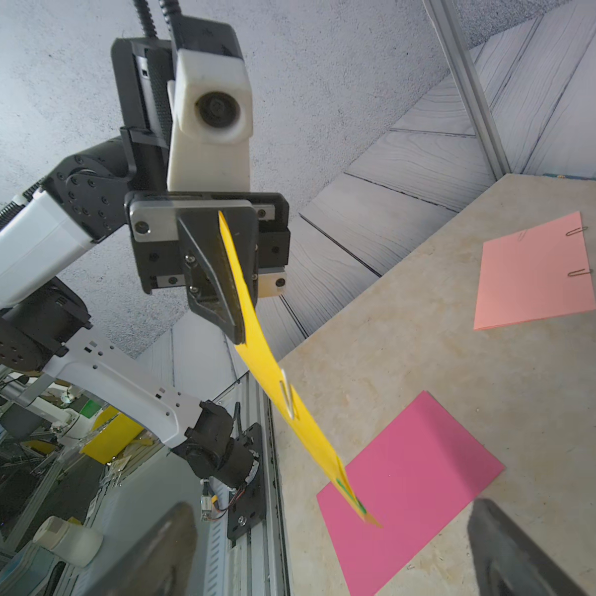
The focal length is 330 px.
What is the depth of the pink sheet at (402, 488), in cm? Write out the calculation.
True size ≈ 20.3 cm
Opposite edges: (336, 554), (465, 428)
Apparent size = √((465 − 336)² + (554 − 428)²) = 180 px
Depth = focal length × true size ÷ apparent size = 330 × 20.3 ÷ 180 = 37.2 cm
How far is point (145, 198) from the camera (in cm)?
19.6
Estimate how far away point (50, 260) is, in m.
0.330
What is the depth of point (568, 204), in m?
0.541
